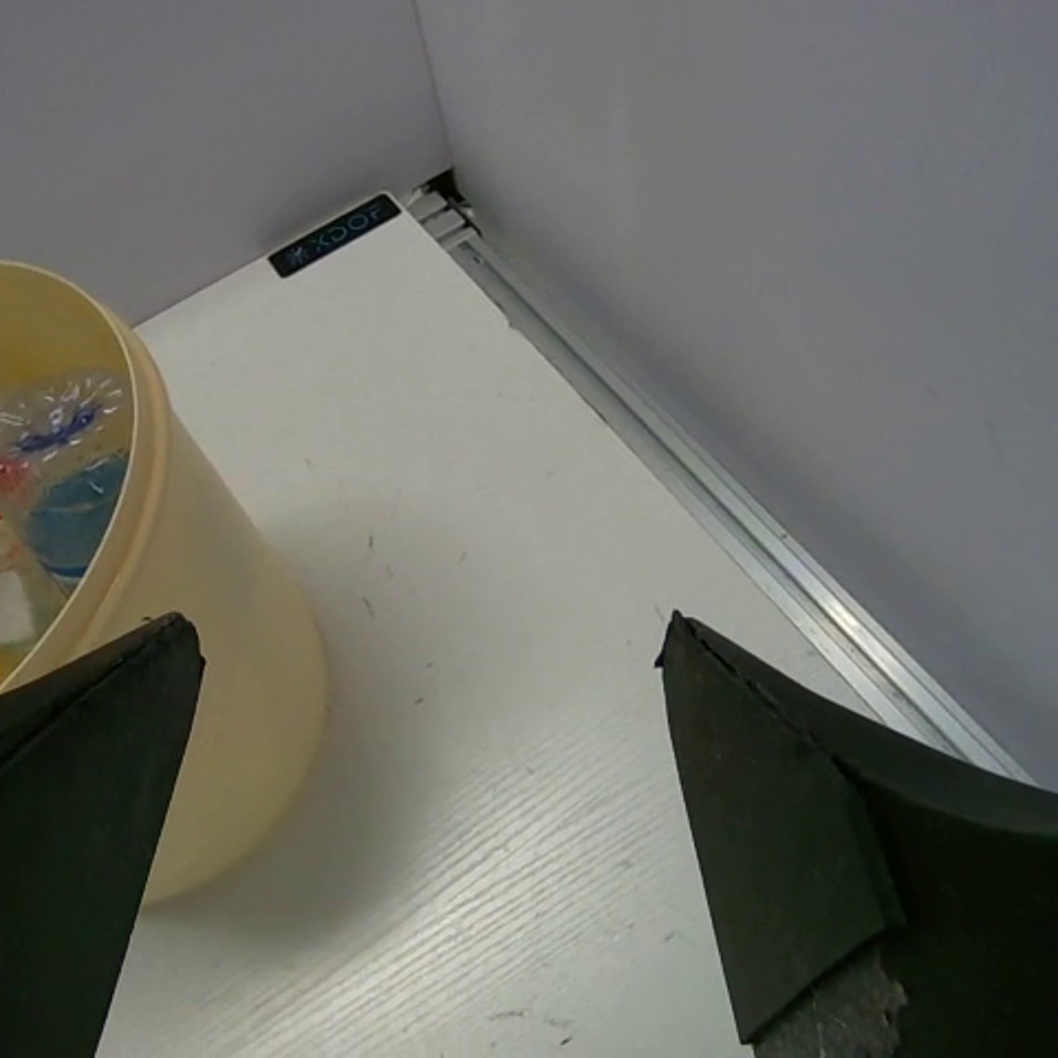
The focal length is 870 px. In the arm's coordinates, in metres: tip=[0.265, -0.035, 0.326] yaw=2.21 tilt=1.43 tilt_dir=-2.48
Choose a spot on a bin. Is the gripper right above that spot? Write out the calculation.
Bin: at (184, 549)
Where the gripper would land: (587, 908)
Gap right in the picture ≈ -0.117 m
Gap up in the picture ≈ 0.092 m
Picture right, in the arm's axes = (cos(yaw), sin(yaw)) = (cos(2.21), sin(2.21)) = (-0.597, 0.803)
Picture up, in the arm's axes = (-sin(yaw), cos(yaw)) = (-0.803, -0.597)
Move = gap right · picture right + gap up · picture up = -0.117 · (-0.597, 0.803) + 0.092 · (-0.803, -0.597) = (-0.004, -0.149) m
Goal = tip + move = (0.265, -0.035) + (-0.004, -0.149) = (0.261, -0.184) m
Distance to move = √((-0.004)² + (-0.149)²) = 0.149 m
Lined up (within 0.02 m)? 0.149 ≥ 0.02, so no
